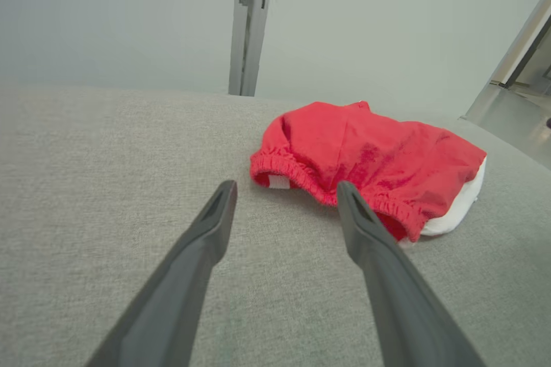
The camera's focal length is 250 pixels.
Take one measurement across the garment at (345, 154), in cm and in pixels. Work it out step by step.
Physical size ≈ 22.3 cm
Edge pixels: (270, 124), (472, 205)
Size in the image = √((472 - 270)² + (205 - 124)²) = 218 px
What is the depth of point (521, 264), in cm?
23.1
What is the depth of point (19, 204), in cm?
16.8
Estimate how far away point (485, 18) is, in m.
0.775
